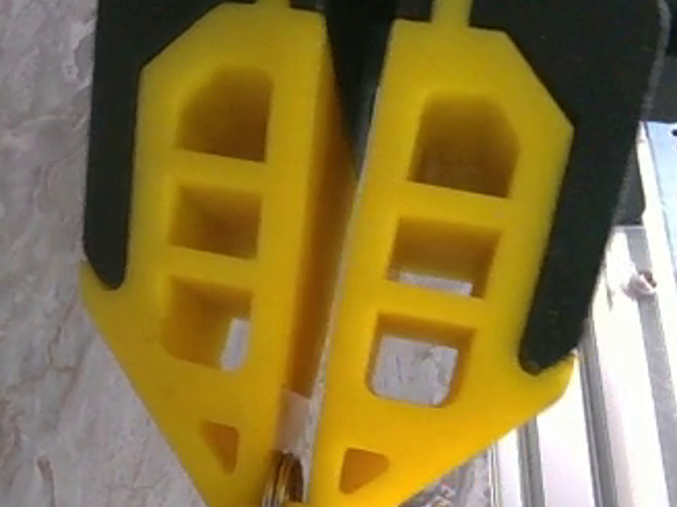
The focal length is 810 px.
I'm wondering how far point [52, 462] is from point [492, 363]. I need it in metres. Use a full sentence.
Measured point to point, point [492, 363] and point [52, 462] are 0.319 m apart.
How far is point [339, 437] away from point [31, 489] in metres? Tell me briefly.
Point [339, 437] and point [31, 489] sit about 0.308 m from each other.
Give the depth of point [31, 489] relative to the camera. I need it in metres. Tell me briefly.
The camera depth at point [31, 489] is 0.351 m.
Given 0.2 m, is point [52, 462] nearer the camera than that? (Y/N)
N
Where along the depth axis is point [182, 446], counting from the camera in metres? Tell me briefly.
The camera is separated from point [182, 446] by 0.093 m.
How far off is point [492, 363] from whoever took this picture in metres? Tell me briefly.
Point [492, 363] has a depth from the camera of 0.086 m.
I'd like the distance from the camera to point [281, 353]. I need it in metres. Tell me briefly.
In camera coordinates, point [281, 353] has a depth of 0.090 m.
